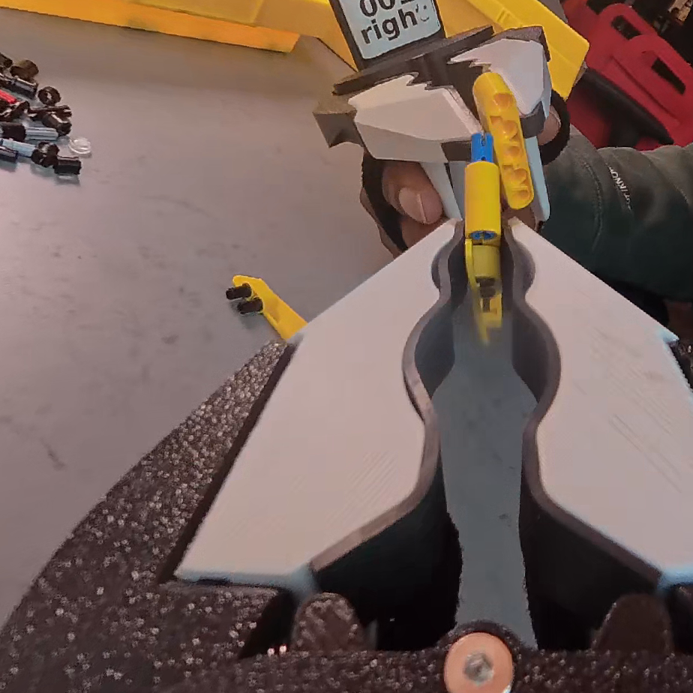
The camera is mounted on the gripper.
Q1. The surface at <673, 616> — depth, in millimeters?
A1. 58mm

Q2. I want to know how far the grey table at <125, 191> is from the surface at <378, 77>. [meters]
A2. 0.118m

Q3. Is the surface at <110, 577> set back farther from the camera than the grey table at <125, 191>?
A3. no

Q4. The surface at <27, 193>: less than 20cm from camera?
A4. no

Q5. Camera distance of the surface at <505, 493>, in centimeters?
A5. 25.2cm

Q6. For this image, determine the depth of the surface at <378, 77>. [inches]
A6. 9.3in

